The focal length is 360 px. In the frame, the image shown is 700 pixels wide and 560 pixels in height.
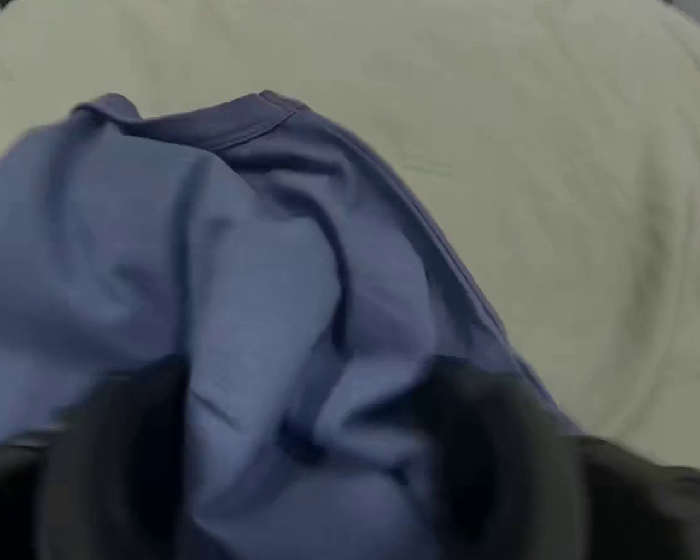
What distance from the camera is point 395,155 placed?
14.5 cm

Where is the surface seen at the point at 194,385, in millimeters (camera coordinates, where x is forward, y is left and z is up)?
(112, 51, -38)

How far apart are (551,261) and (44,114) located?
0.889ft

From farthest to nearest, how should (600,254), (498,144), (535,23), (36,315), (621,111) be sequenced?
(535,23) > (621,111) > (498,144) > (600,254) > (36,315)

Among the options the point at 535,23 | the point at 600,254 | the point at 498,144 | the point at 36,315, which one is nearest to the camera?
the point at 36,315

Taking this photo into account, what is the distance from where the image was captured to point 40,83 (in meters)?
0.150

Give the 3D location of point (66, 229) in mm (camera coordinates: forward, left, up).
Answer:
(122, 122, 16)

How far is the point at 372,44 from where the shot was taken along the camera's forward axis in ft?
0.596

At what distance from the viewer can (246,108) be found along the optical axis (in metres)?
0.149

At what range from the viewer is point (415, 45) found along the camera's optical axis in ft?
0.610

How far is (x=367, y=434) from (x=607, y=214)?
144mm

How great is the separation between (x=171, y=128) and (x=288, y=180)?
0.066 metres

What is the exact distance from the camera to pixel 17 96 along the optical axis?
144 mm

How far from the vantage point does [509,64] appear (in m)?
0.188

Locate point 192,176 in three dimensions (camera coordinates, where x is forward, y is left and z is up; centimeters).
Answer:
(13.3, 6.5, 4.1)

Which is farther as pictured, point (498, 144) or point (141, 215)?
point (498, 144)

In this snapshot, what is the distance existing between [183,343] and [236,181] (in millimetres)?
69

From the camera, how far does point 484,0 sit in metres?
0.234

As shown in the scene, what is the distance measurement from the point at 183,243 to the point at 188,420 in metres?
0.066

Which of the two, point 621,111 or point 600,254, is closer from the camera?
point 600,254

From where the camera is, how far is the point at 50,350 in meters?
0.112

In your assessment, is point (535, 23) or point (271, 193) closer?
point (271, 193)

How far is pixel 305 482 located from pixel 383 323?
65 millimetres
